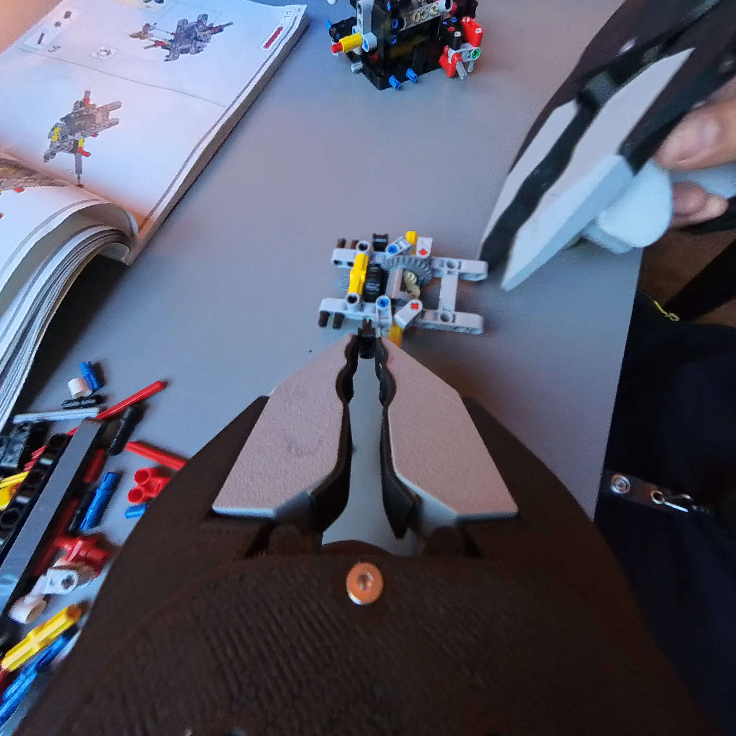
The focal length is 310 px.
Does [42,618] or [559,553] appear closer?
[559,553]

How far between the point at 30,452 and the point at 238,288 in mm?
125

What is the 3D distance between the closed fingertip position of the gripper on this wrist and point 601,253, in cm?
16.8

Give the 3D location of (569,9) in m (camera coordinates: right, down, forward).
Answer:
(0.188, -0.334, 0.287)

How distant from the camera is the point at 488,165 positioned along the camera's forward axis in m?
0.221

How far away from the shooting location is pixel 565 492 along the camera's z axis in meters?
0.068

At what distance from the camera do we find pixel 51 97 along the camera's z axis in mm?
221

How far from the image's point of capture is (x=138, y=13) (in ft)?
0.847

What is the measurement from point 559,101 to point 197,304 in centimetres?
23.5

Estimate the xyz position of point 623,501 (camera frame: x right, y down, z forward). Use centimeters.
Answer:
(14.1, 7.4, 17.1)

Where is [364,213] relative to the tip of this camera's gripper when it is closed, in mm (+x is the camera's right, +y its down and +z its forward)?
(-2, -87, 51)

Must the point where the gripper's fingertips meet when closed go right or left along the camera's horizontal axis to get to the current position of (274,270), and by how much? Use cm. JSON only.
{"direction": "left", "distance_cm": 5.7}

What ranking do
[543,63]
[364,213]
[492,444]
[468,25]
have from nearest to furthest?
1. [492,444]
2. [364,213]
3. [468,25]
4. [543,63]

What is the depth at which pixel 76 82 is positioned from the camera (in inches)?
8.96

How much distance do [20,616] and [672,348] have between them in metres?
0.410

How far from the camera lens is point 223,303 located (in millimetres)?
179

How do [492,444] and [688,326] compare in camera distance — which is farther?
[688,326]

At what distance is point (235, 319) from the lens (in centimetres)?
17.6

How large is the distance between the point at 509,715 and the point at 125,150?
0.312 m

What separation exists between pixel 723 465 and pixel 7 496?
330 mm

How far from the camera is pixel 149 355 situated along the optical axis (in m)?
0.168

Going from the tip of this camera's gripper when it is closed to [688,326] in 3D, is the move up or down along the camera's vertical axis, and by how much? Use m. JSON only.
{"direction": "up", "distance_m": 0.024}

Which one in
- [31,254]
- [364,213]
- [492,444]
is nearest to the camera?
[492,444]

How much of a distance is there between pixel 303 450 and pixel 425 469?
3.0cm

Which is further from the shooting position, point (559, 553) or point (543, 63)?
point (543, 63)

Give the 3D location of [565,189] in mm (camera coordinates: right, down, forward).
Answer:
(88, -80, 138)

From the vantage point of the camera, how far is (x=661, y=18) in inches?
5.09
